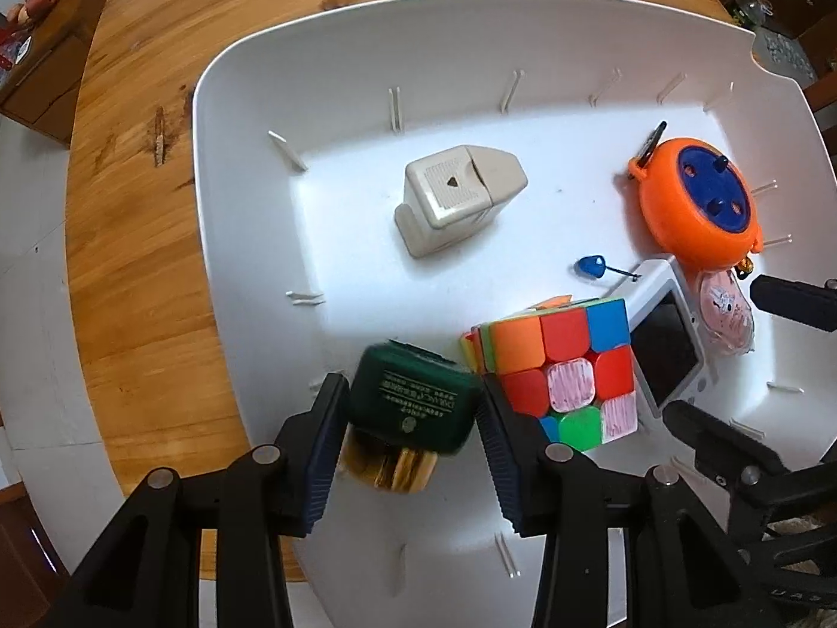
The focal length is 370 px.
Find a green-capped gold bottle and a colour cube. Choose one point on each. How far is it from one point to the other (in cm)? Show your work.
Green-capped gold bottle: at (408, 405), depth ≈ 9.3 cm
Colour cube: at (564, 369), depth ≈ 11.6 cm
Gap across the image ≈ 5.3 cm
Depth gap = 11.6 − 9.3 = 2.3 cm
Distance = √(gap across the image² + depth gap²) = √(5.3² + 2.3²) = 5.8 cm
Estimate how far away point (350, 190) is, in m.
0.174
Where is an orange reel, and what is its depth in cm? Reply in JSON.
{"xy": [698, 201], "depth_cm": 13.6}
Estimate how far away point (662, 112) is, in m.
0.179
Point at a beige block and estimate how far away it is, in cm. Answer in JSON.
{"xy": [459, 198], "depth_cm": 11.5}
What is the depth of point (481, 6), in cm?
9.9
